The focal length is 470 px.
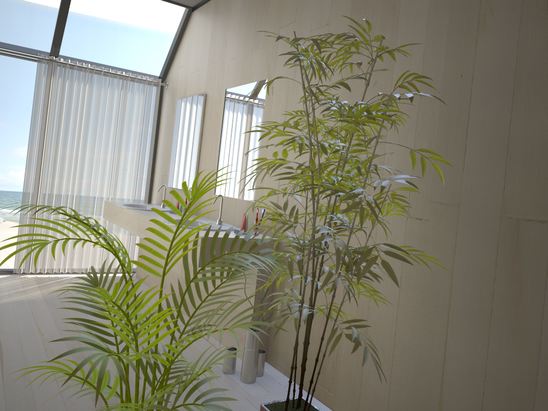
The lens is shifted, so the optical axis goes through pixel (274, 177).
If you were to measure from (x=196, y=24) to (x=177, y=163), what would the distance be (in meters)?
1.35

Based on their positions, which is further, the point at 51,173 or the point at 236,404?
the point at 51,173

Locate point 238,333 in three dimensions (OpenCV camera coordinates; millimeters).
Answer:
(-228, 1004, 3037)

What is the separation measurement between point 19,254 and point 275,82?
3011 millimetres

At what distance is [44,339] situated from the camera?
2958 millimetres

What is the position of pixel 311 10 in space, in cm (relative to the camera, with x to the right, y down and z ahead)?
(23, -103, 294)

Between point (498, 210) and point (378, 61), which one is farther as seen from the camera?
point (378, 61)

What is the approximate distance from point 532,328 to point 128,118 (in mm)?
4237

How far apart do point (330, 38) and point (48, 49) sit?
13267 mm

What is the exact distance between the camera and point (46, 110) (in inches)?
177

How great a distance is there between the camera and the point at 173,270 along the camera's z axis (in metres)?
4.07

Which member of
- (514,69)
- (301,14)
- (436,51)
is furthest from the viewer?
(301,14)

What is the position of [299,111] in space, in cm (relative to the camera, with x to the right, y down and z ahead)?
(10, -25, 183)

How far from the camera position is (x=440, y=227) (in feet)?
6.50

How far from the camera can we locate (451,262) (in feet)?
6.30

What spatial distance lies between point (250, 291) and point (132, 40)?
13.3 metres

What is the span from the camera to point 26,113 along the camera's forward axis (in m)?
13.5

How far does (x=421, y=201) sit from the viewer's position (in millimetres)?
2077

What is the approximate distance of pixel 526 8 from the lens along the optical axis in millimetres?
1753

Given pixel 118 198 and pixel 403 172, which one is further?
pixel 118 198

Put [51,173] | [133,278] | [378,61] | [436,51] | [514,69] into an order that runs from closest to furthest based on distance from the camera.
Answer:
[514,69], [436,51], [378,61], [51,173], [133,278]

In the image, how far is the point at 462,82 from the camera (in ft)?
6.43

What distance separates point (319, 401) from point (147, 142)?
339cm
